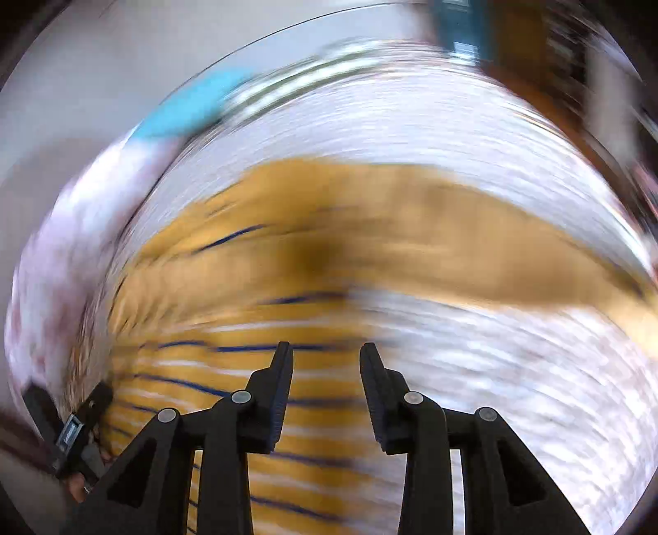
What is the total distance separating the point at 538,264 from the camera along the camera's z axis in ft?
0.453

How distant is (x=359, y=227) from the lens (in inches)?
8.85

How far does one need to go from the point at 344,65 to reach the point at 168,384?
0.724 metres

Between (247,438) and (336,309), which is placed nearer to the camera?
(247,438)

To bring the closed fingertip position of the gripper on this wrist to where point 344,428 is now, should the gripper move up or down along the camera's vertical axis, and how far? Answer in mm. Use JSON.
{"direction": "down", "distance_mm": 58}

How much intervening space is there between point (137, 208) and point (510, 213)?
2.860 ft

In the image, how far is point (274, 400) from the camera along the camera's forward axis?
7.8 centimetres

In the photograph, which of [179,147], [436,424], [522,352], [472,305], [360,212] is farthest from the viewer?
[179,147]

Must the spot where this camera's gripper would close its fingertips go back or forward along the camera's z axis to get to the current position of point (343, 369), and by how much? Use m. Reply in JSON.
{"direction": "forward", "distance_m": 0.038}

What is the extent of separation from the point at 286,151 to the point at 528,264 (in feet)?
1.218

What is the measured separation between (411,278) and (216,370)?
7.04 inches

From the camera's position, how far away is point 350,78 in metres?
0.483

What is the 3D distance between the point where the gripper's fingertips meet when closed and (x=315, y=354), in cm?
5.4

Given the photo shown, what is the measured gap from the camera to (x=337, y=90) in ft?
1.545

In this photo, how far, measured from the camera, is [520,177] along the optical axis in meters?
0.176

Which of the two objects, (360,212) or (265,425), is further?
(360,212)

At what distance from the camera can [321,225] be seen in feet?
0.802

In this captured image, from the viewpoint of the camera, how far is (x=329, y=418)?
0.152 m

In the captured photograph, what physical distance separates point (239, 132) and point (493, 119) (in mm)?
586

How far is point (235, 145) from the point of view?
0.504m

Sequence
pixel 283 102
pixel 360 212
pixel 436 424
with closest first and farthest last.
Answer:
pixel 436 424 < pixel 360 212 < pixel 283 102

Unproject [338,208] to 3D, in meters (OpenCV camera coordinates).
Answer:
(0.014, -0.075, 0.249)

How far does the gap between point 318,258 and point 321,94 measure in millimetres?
516

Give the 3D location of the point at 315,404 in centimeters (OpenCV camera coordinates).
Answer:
(-0.6, 8.4, 16.1)

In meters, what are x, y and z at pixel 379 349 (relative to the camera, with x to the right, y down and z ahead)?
(0.037, 0.045, 0.164)

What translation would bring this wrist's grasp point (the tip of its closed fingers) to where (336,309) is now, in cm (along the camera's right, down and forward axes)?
(0.8, -1.6, 6.3)

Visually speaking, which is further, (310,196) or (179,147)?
(179,147)
